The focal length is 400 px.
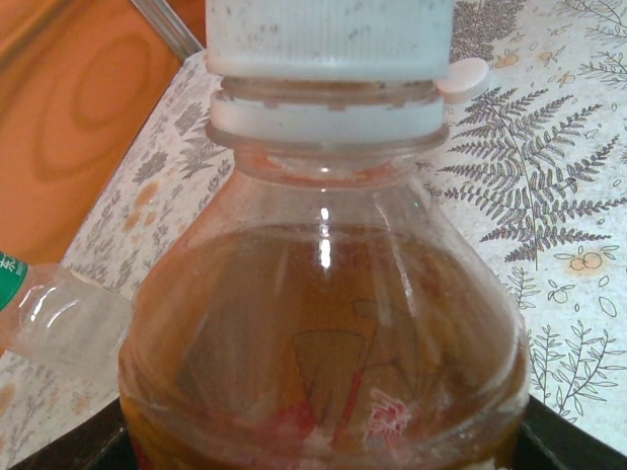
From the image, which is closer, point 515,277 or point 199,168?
point 515,277

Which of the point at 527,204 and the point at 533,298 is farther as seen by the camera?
the point at 527,204

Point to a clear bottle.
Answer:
(51, 314)

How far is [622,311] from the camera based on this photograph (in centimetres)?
17.4

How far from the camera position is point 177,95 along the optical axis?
638 millimetres

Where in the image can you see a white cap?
(330, 31)

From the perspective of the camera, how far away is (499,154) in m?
0.254

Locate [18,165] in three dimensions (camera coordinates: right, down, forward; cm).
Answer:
(-39.6, -9.3, 52.7)

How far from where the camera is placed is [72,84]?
0.598m

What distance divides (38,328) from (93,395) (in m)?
0.119

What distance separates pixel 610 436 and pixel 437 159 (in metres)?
0.185

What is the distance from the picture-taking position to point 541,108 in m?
0.258

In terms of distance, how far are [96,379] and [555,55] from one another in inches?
15.77

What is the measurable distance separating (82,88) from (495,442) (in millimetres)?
720

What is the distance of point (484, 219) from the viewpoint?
23.4 cm

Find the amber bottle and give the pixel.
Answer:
(325, 324)

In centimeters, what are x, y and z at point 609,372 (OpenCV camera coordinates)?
(12.5, 5.8, 16.5)

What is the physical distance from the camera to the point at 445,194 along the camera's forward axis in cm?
25.9

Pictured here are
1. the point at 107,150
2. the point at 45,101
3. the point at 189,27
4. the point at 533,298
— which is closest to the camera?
the point at 533,298

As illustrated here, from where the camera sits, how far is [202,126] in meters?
0.521
